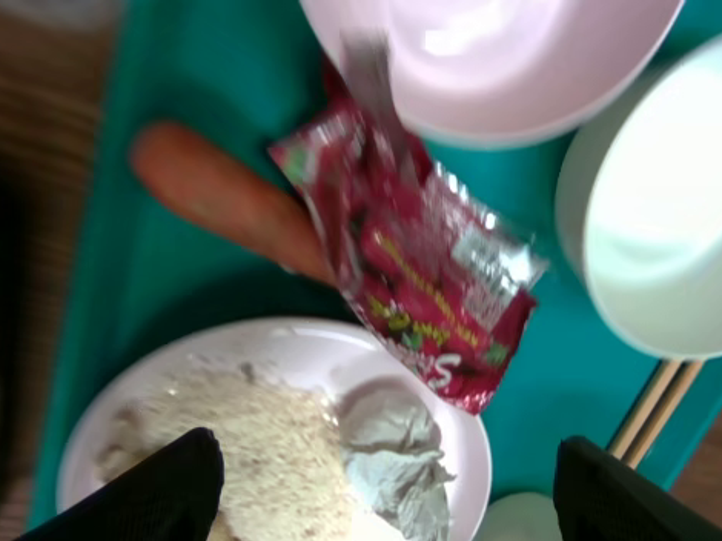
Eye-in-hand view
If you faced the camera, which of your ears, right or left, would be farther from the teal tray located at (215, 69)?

Left.

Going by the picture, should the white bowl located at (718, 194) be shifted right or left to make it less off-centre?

Left.

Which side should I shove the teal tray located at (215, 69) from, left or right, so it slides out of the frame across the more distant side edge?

Left.

